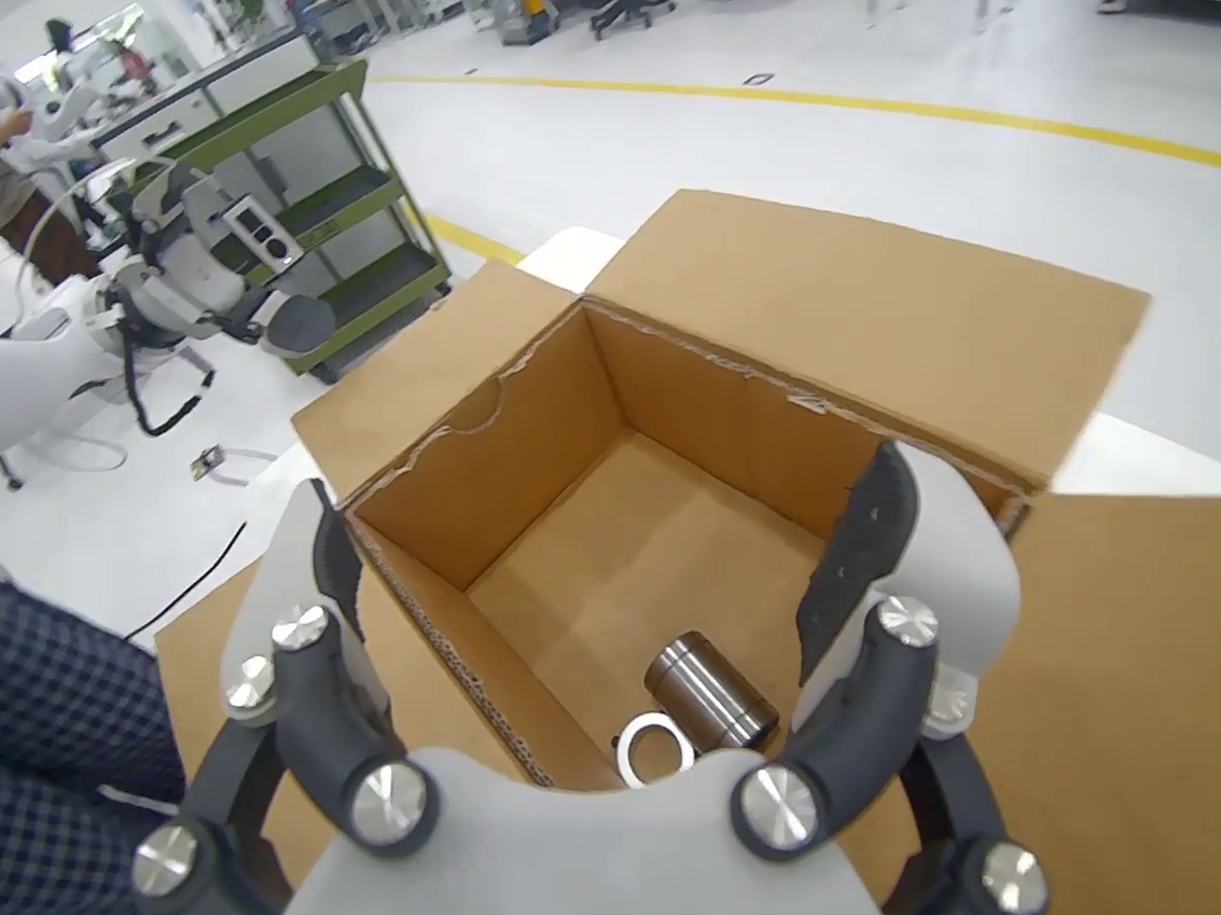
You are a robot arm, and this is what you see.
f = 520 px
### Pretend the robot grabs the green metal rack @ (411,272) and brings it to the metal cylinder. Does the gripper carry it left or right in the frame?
right

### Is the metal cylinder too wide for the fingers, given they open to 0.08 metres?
no

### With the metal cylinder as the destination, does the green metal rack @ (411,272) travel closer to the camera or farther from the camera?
closer

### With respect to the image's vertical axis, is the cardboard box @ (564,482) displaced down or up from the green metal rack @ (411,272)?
down

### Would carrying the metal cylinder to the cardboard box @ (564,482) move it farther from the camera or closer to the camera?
farther

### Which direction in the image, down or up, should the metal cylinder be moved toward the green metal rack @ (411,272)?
up

